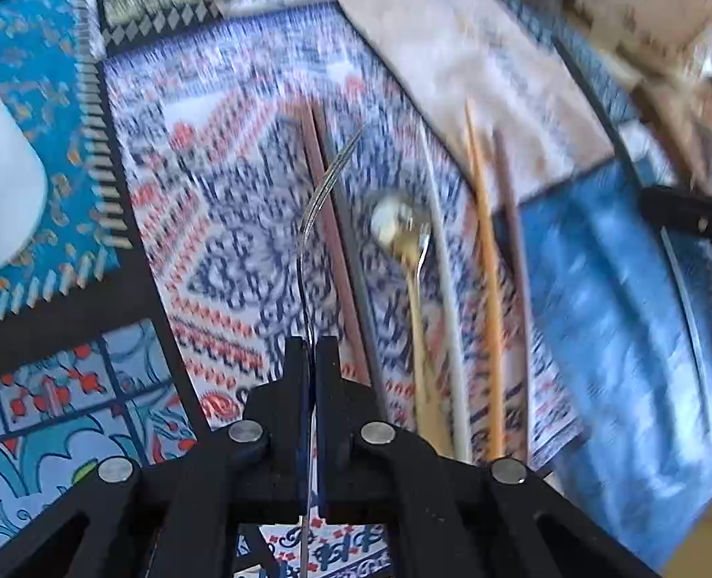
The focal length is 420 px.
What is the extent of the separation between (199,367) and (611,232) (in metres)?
0.255

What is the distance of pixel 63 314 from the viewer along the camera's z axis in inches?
6.34

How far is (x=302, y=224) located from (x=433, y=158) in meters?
0.085

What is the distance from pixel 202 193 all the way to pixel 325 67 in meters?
0.113

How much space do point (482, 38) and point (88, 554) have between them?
1.159ft

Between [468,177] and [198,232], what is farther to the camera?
[468,177]

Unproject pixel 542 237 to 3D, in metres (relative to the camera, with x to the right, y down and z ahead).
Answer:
(0.110, -0.027, 0.227)

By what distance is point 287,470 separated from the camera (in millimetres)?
75

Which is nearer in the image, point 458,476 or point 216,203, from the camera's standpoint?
point 458,476

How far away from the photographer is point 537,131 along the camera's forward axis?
0.826 feet

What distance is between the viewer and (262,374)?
176 millimetres

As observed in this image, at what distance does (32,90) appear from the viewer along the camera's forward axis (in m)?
0.185

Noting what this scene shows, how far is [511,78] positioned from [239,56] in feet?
0.635

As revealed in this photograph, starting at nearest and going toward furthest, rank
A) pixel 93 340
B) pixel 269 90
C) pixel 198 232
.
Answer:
1. pixel 93 340
2. pixel 198 232
3. pixel 269 90

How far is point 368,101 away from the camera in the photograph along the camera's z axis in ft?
0.752

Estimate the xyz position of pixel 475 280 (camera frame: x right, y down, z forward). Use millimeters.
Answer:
(61, -3, 207)

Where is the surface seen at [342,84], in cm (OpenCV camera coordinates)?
(-0.6, -12.2, 22.9)

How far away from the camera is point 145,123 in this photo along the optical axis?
0.644 feet

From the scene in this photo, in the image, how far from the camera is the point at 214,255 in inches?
7.30

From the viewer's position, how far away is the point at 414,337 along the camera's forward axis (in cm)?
19.2

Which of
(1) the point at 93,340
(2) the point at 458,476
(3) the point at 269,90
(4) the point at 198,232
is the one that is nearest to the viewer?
(2) the point at 458,476

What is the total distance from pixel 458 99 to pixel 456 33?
0.241 feet
